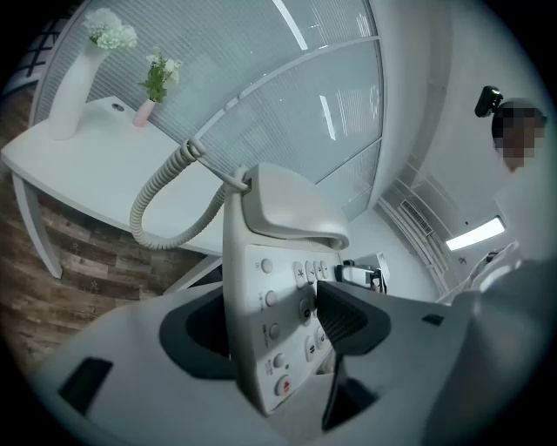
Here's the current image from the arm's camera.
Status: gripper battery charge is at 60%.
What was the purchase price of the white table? The photo cannot show that.
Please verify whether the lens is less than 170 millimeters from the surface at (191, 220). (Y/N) N
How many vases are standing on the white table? Two vases.
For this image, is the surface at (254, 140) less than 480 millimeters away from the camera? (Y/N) N
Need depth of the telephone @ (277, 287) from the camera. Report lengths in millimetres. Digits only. 70
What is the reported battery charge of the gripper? 60%.
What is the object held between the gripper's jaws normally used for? It is normally used for making and receiving voice calls.
